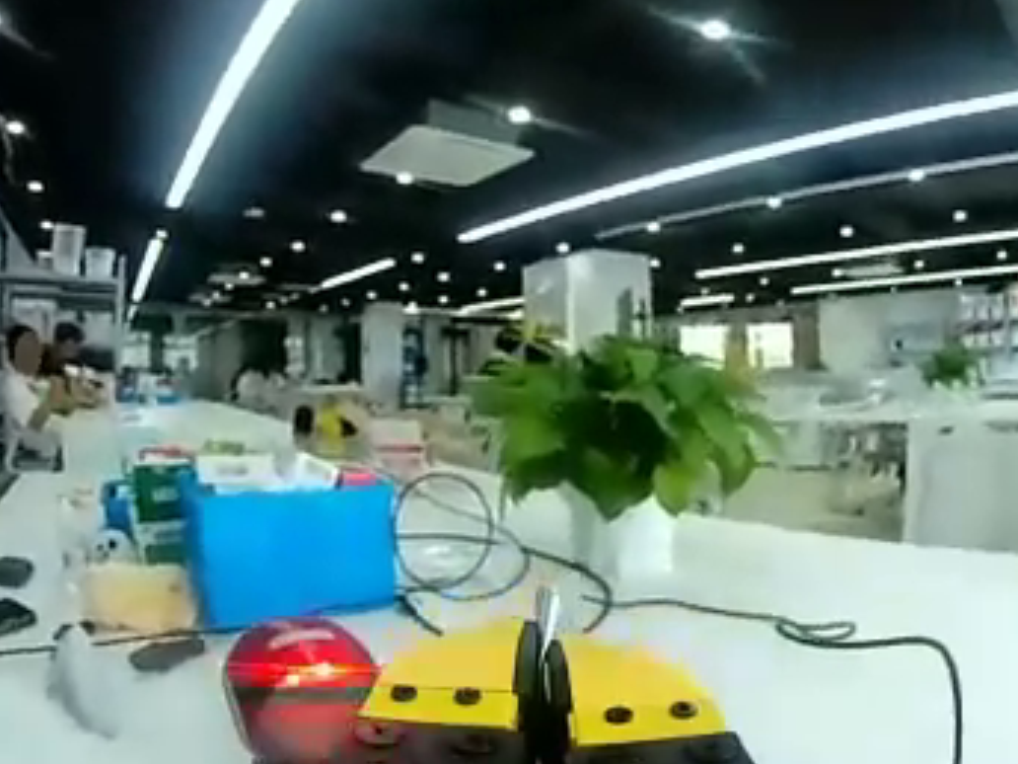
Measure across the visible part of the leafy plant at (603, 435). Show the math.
True size ~ 32.1 cm
Endpoints: (502, 462), (757, 395)
Size in the image = sqrt((757 - 502)**2 + (462 - 395)**2) = 264 px
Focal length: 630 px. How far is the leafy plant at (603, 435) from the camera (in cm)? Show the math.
Depth = focal length * true size / size in the image = 630 * 32.1 / 264 = 76.6 cm
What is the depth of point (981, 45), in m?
2.667
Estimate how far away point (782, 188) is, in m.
4.702
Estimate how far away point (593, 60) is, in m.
3.327
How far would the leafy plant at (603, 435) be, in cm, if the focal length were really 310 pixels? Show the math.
Depth = focal length * true size / size in the image = 310 * 32.1 / 264 = 37.7 cm
